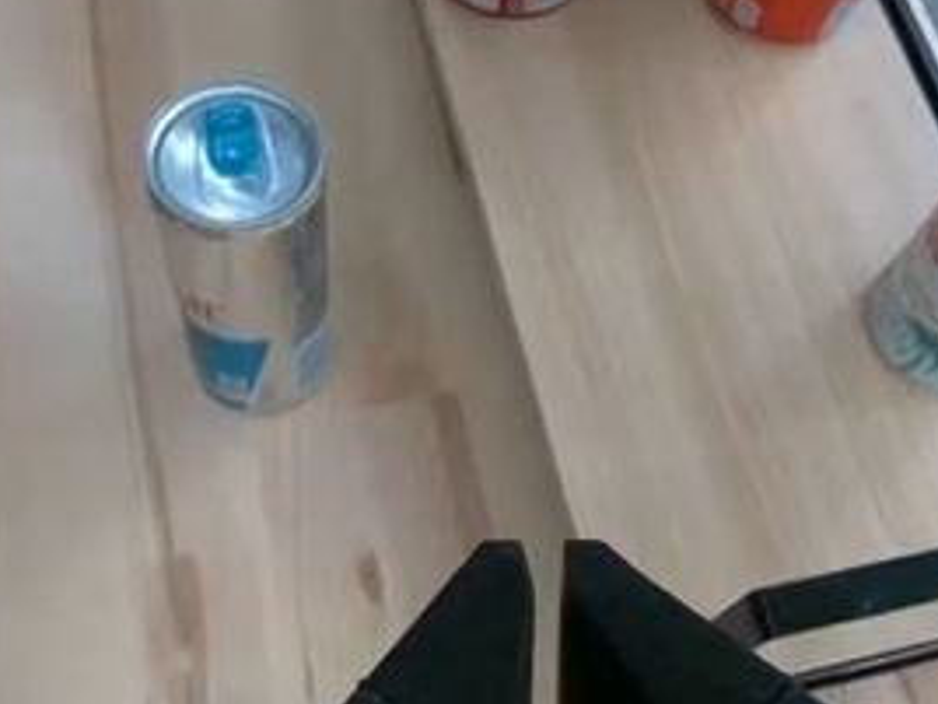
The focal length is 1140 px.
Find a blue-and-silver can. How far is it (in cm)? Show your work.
Position in the image: (236, 152)
Edges: (165, 250), (326, 243)
Apparent size = sqrt((326 - 165)^2 + (250 - 243)^2) = 161 px
Physical size ≈ 4.8 cm
Depth = focal length * physical size / apparent size = 1140 * 4.8 / 161 = 34.0 cm
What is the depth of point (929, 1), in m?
1.673
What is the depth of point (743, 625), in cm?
24.3
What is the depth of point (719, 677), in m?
0.076
